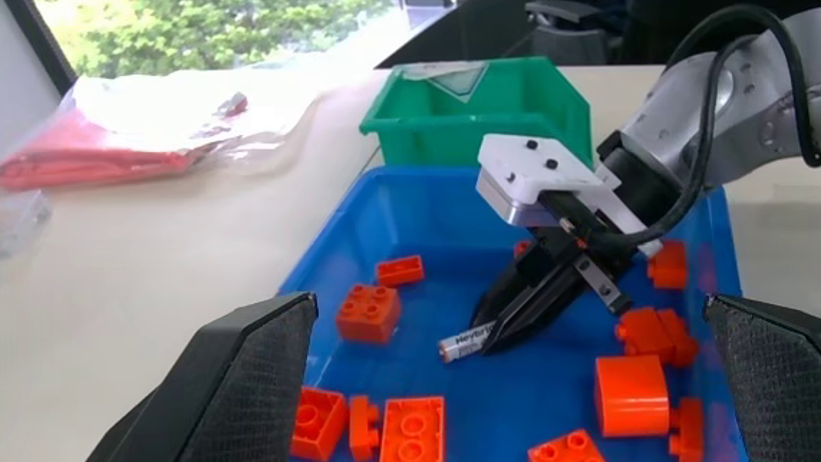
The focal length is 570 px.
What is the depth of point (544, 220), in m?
0.273
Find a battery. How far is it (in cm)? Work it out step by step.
Location: (464, 345)
Edge pixels: (439, 353), (486, 335)
Size in pixels = √((486 − 439)² + (353 − 335)²) = 50 px
Real size ≈ 2.8 cm
Distance from the camera = focal length × real size ÷ size in pixels = 570 × 2.8 ÷ 50 = 31.9 cm
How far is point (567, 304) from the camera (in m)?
0.305
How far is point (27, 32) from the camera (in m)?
0.778
